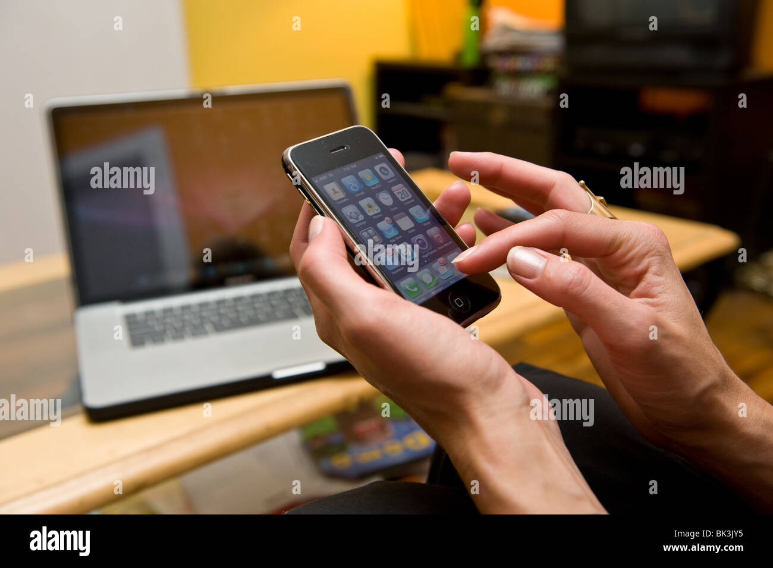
### Give an estimate of the overall length of the laptop seen at 188,242.
0.368m.

### camera to the laptop seen at 188,242 distance pls
1.172m.

